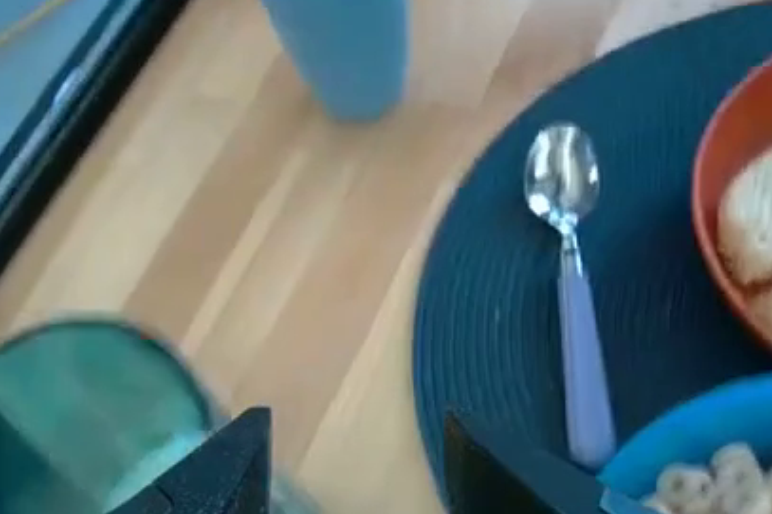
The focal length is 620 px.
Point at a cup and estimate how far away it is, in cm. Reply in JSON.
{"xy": [340, 19], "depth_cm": 28.6}
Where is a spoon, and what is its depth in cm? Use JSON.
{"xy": [560, 167], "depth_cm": 29.2}
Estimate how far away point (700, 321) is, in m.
0.263
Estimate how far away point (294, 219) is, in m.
0.348
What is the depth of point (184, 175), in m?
0.384
